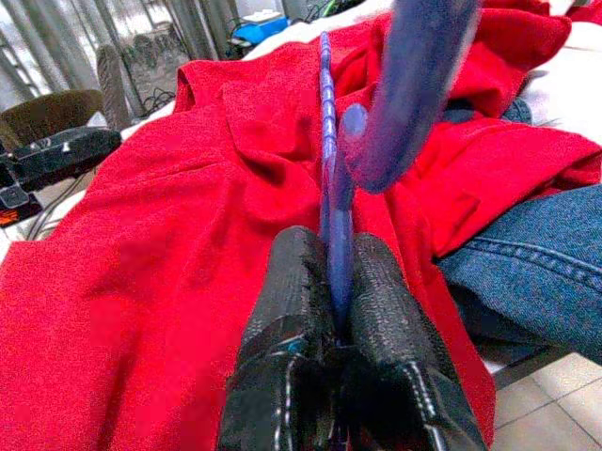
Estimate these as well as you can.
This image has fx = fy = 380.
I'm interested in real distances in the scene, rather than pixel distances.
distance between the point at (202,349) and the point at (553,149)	182 mm
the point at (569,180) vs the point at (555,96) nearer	the point at (569,180)
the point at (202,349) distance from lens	140 mm
